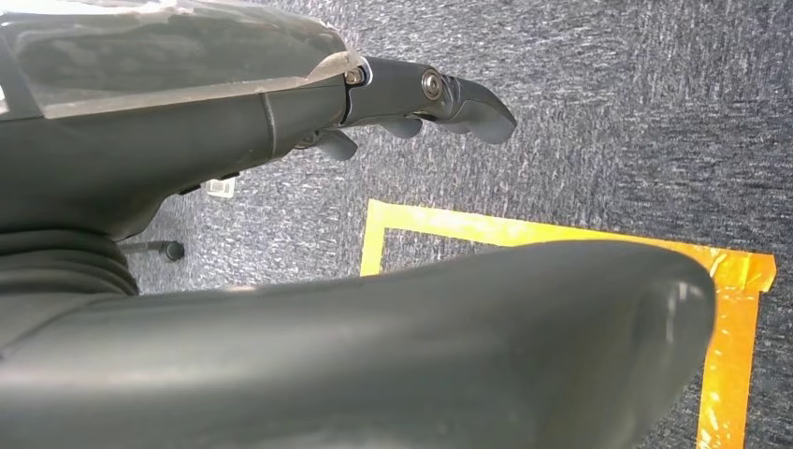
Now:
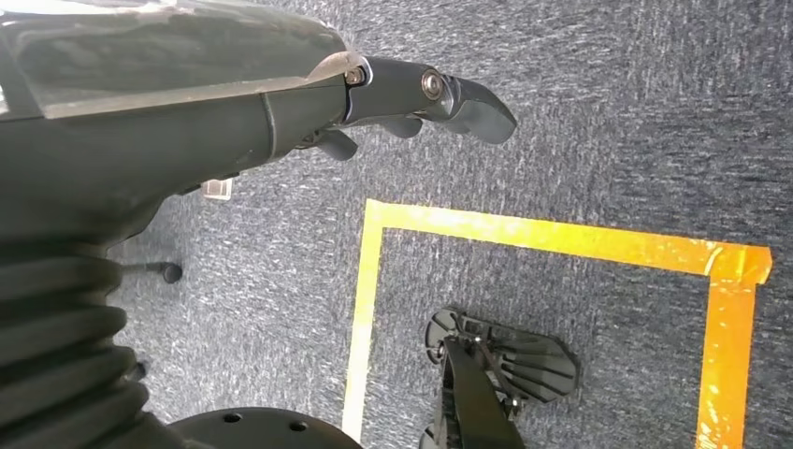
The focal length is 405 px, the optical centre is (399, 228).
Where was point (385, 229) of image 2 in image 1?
[387, 230]
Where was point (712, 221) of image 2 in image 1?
[716, 227]
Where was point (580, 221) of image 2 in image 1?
[583, 225]
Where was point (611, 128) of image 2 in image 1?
[615, 132]
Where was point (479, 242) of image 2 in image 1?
[481, 245]
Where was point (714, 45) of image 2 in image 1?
[722, 50]
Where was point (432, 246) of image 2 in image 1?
[434, 247]
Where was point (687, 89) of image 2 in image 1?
[694, 94]
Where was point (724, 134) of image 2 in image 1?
[729, 140]
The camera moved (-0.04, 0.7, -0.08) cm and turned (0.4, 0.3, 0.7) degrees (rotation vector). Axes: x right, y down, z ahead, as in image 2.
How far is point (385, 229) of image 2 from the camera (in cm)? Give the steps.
Match in image 1: (387, 230)
Lens distortion: small
Without the rotation = (387, 230) rotated by (-0.4, -0.3, -0.7) degrees = (385, 233)
Shift in y = 233 - 229 = 4 px, too small to triangulate
Depth by eye ~ 75.9 cm
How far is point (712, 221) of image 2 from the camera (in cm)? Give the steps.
Match in image 1: (716, 227)
Lens distortion: small
Without the rotation = (716, 227) rotated by (-0.4, -0.3, -0.7) degrees = (713, 226)
Shift in y = 226 - 221 = 5 px, too small to triangulate
Depth by eye ~ 51.0 cm
